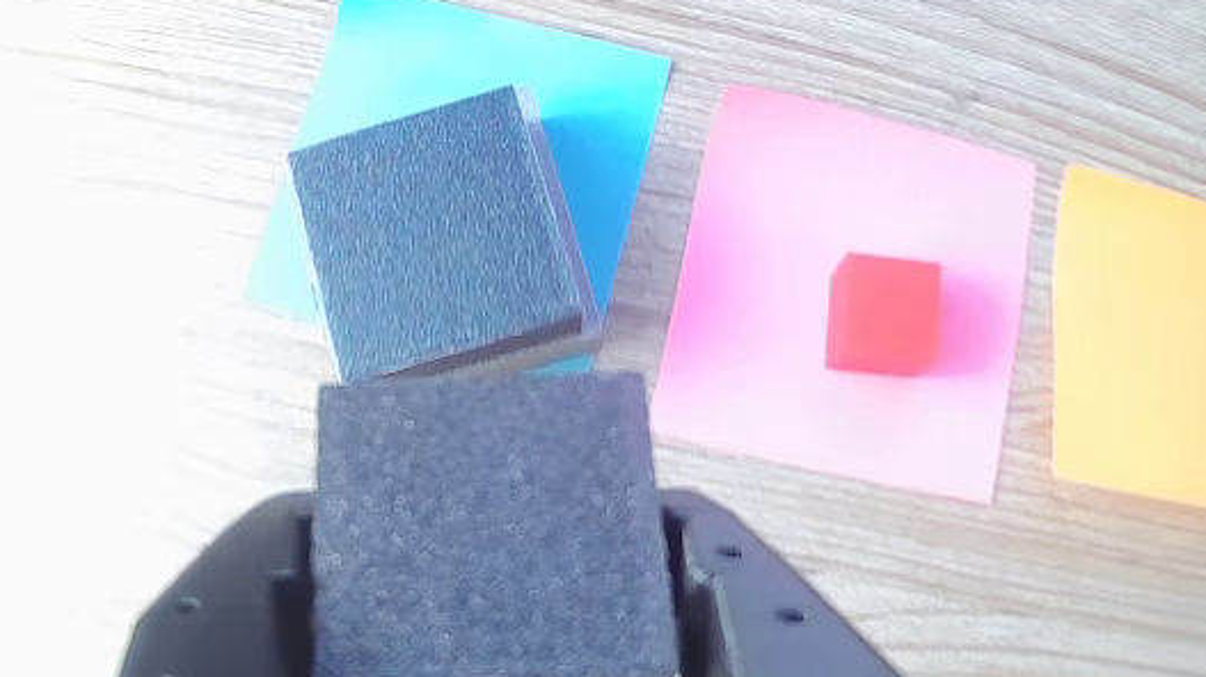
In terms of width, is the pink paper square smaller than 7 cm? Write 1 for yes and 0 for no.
0
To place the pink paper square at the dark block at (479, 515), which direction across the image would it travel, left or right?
Left
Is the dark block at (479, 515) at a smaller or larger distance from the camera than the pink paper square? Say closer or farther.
Closer
